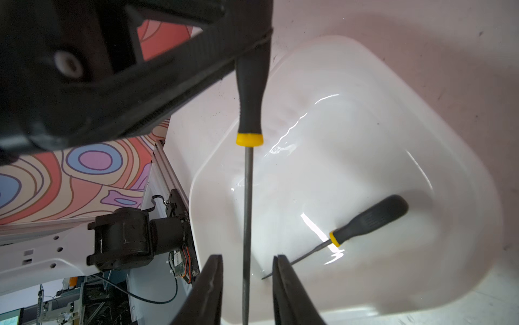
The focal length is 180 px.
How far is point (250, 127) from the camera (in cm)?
8.3
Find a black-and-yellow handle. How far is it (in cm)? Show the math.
Position in the image: (392, 208)
Edges: (333, 243), (405, 200)
Span in the image = √((405 - 333)² + (243 - 200)²) = 84 px
Physical span ≈ 6.6 cm
Depth = focal length · physical span / span in the image = 180 · 6.6 / 84 = 14.1 cm
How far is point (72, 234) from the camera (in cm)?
26.6
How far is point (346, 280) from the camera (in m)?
0.162
